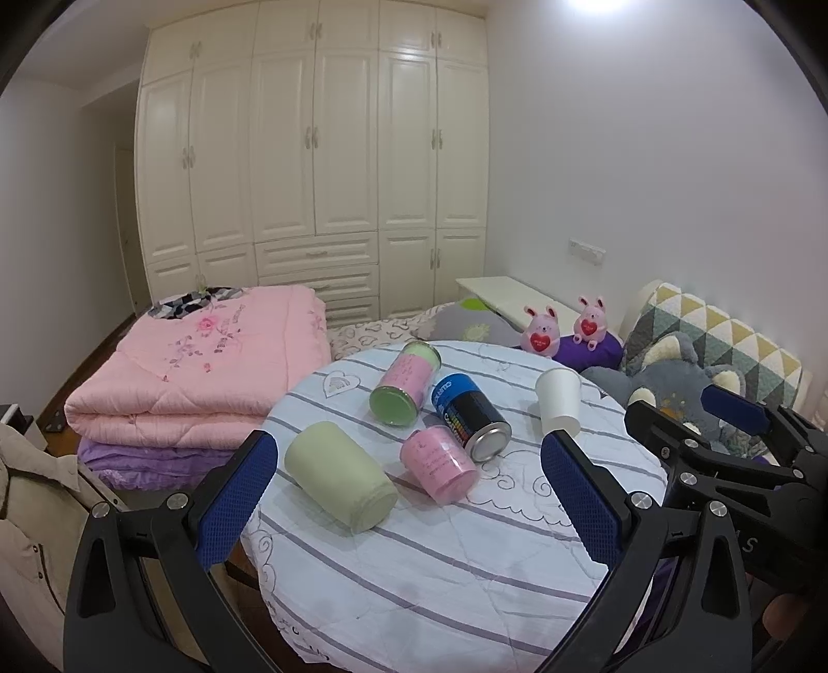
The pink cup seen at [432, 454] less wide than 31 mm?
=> nope
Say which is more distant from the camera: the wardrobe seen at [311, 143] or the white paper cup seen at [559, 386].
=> My answer is the wardrobe.
